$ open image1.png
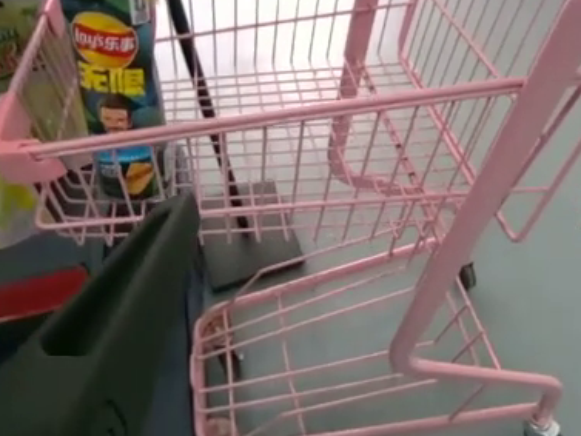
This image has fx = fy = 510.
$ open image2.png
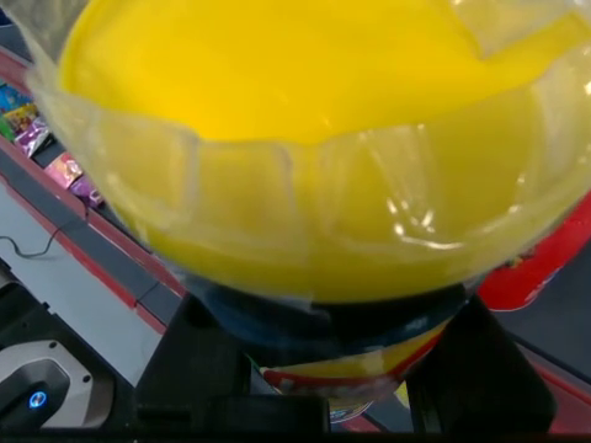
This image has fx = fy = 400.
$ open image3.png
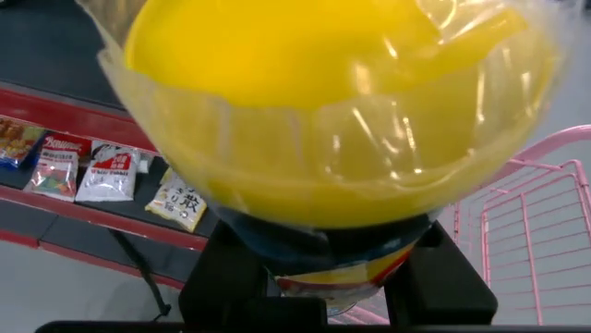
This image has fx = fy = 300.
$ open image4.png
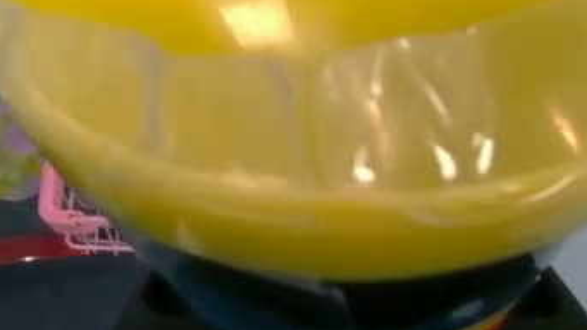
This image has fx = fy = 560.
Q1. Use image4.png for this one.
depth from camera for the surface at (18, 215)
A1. 29.6 in

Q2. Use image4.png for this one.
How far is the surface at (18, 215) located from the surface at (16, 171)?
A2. 2.8 in

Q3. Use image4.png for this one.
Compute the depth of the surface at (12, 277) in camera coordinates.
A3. 43.4 in

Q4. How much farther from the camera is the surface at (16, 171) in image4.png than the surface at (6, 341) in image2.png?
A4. 11.9 in

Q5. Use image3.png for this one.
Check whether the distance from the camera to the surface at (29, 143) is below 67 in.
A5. yes

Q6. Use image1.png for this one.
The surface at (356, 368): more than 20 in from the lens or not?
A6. yes

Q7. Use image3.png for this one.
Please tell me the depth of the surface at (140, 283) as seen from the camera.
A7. 42.7 in

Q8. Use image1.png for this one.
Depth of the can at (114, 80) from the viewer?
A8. 15.9 in

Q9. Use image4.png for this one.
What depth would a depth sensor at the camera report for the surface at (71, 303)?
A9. 43.2 in

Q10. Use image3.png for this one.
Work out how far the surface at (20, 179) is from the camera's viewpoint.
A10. 29.5 in

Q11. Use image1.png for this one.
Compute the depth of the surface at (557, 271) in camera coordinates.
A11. 44.1 in

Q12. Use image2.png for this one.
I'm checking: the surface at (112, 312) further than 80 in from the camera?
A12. no

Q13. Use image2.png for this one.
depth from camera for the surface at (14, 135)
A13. 40.9 in

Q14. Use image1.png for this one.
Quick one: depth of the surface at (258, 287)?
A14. 45.1 in

